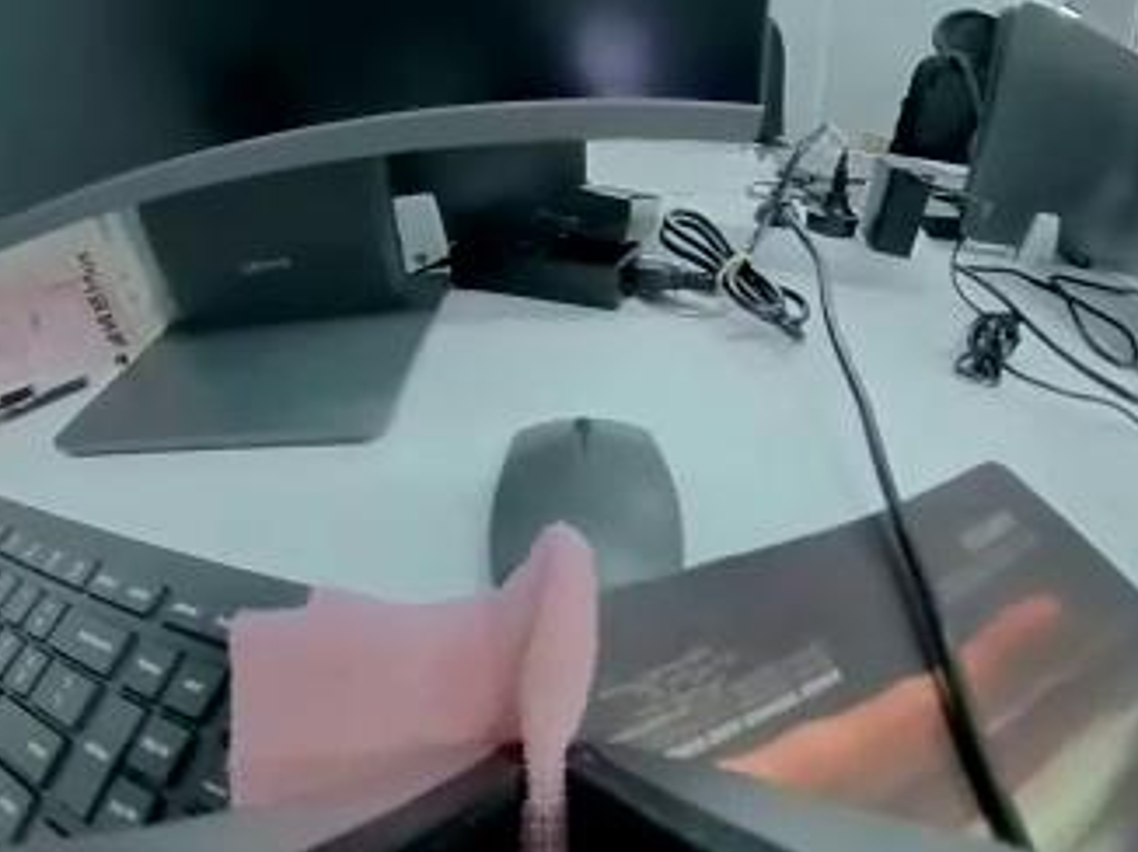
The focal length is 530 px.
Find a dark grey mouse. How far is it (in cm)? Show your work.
Location: (588, 501)
Opposite edges: (493, 502), (678, 502)
Size in the image = 678 - 493 = 185 px
True size ≈ 5.8 cm
Distance from the camera = focal length × true size / size in the image = 530 × 5.8 / 185 = 16.6 cm
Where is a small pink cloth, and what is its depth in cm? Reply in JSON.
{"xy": [389, 686], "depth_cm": 11.9}
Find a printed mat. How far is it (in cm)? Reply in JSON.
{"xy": [989, 686], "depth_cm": 12.9}
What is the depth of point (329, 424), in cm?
23.5
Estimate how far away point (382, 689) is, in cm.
11.8
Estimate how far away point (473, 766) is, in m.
0.095
